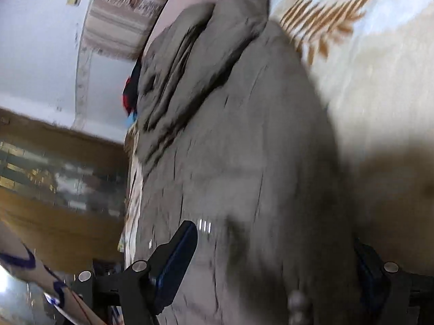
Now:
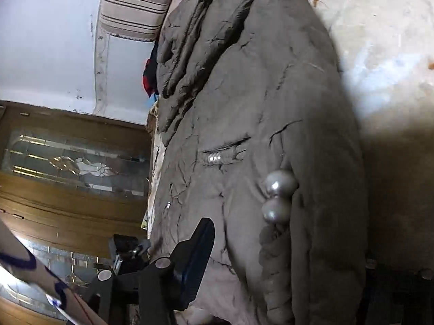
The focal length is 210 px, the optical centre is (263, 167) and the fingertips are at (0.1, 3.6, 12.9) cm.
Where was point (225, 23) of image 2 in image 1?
[210, 68]
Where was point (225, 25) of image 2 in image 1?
[211, 70]
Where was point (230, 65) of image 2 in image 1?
[214, 116]
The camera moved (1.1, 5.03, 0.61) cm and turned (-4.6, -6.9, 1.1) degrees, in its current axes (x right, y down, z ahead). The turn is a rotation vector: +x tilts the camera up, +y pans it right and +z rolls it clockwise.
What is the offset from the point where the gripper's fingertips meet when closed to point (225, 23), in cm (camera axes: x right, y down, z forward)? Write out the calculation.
Same point in image 1: (210, 68)
Lens distortion: too large to triangulate
Depth by eye ~ 23.2 cm
Right of the camera ~ -5.2 cm
Down from the camera ~ -19.5 cm
From the fingertips = (right, down, depth) - fingertips = (-5.2, -19.5, 23.2) - (0.1, 3.6, 12.9) = (-5.3, -23.1, 10.3) cm
Between the fingers? no
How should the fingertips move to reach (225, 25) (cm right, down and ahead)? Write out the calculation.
Same point in image 1: (211, 70)
Lens distortion: too large to triangulate
Depth by eye ~ 23.4 cm
Right of the camera ~ -5.1 cm
Down from the camera ~ -19.3 cm
From the fingertips = (right, down, depth) - fingertips = (-5.1, -19.3, 23.4) - (0.1, 3.6, 12.9) = (-5.2, -22.9, 10.5) cm
Between the fingers? no
